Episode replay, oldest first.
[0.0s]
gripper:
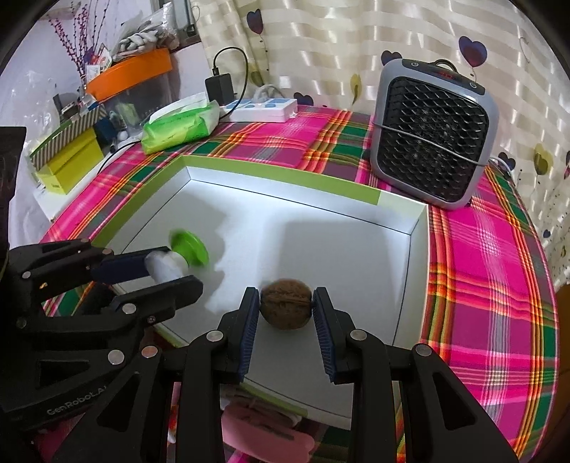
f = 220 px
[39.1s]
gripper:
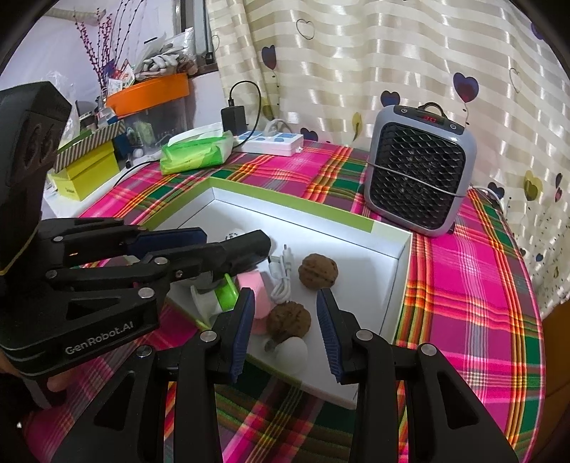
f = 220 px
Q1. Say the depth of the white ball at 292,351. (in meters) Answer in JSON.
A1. {"value_m": 0.120}

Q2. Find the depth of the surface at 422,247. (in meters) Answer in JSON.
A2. {"value_m": 0.203}

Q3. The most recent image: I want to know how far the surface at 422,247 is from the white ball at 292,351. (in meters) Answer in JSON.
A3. {"value_m": 0.177}

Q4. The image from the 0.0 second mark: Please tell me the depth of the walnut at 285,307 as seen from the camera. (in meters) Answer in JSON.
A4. {"value_m": 0.114}

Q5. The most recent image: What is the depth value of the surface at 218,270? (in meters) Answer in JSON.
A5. {"value_m": 0.144}

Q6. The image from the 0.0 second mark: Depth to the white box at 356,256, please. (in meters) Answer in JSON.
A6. {"value_m": 0.151}

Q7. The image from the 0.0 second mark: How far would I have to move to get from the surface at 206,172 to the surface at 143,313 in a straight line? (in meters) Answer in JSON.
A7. {"value_m": 0.166}

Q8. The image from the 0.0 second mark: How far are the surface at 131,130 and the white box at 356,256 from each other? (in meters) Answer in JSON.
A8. {"value_m": 0.609}

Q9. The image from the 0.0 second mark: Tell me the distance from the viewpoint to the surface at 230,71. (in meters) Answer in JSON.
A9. {"value_m": 0.378}

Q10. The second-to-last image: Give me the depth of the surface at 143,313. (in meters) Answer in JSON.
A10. {"value_m": 0.083}

